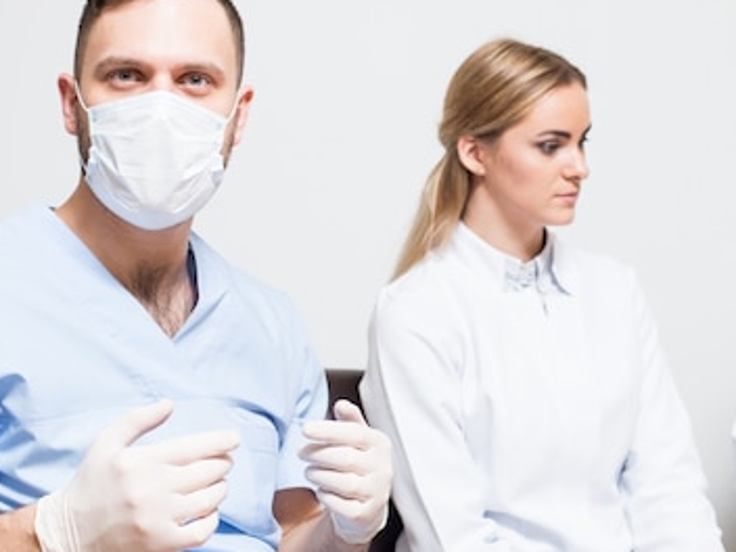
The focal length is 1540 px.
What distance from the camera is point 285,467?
1862 mm

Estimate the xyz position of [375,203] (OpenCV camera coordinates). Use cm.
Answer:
(1, -13, 275)

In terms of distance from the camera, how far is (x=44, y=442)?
62.1 inches

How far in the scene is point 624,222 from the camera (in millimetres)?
3088

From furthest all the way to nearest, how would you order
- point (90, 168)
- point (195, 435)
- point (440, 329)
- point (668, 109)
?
point (668, 109)
point (440, 329)
point (90, 168)
point (195, 435)

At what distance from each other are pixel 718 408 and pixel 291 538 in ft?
5.00

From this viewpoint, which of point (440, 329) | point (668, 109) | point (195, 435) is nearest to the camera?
point (195, 435)

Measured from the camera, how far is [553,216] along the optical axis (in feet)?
7.99

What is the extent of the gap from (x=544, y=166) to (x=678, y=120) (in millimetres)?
805

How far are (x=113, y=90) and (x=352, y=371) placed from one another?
0.81m

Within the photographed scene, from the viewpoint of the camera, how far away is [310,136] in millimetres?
2668

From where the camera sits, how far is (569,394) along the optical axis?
2.40 m

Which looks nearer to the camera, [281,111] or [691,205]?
[281,111]

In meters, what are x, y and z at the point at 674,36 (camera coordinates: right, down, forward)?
(0.63, -0.49, 3.13)

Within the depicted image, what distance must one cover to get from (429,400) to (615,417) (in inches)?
13.6

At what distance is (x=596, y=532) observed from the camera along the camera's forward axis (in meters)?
2.40

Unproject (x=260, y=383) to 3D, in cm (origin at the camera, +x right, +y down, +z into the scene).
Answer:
(-13, 13, 181)

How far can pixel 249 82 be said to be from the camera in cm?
262

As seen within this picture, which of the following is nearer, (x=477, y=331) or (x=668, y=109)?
(x=477, y=331)

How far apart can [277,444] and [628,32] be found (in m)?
1.57

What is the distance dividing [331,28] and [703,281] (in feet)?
3.31

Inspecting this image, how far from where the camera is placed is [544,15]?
2968 millimetres

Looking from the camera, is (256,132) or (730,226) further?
(730,226)
